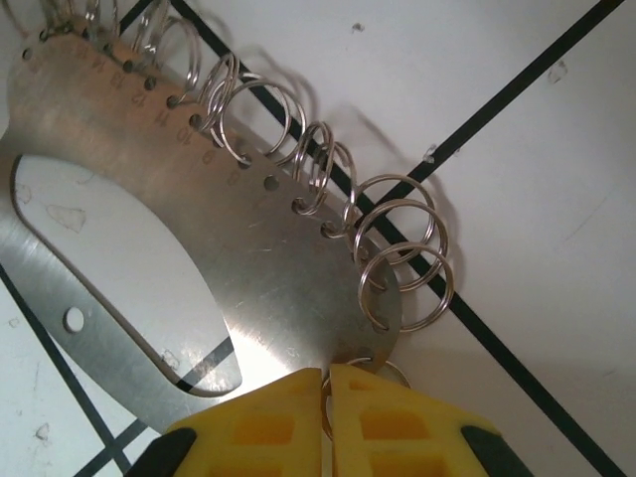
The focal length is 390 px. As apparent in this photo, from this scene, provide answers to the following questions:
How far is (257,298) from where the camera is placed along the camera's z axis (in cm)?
10.4

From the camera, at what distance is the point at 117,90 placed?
0.119 meters

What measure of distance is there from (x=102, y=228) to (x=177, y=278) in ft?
0.099

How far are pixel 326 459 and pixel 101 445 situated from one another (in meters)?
0.070

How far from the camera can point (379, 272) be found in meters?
0.098

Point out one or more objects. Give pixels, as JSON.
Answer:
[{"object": "keyring", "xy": [362, 257]}]

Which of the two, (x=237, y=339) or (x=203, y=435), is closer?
(x=203, y=435)

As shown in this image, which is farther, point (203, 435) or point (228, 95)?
point (228, 95)

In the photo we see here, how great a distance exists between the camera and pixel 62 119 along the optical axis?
125 mm

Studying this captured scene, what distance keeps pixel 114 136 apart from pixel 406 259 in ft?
0.309

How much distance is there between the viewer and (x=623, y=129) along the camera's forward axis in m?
0.091

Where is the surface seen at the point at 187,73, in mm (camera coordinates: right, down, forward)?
(-39, -51, 117)

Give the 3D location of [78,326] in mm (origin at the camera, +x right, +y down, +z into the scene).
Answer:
(-73, 26, 118)

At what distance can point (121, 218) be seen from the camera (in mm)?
118

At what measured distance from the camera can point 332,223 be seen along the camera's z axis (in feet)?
0.334

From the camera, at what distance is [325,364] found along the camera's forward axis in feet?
0.324

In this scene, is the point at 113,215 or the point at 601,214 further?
the point at 113,215

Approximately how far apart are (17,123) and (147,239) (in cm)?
6.5
